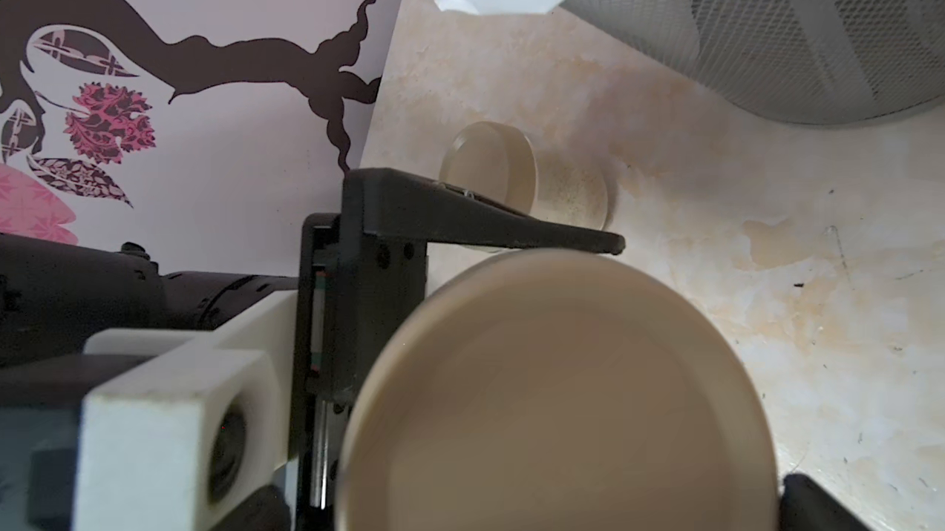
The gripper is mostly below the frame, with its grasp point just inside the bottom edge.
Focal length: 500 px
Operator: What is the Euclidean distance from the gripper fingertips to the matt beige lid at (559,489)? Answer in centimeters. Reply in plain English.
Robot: Something like 1.1cm.
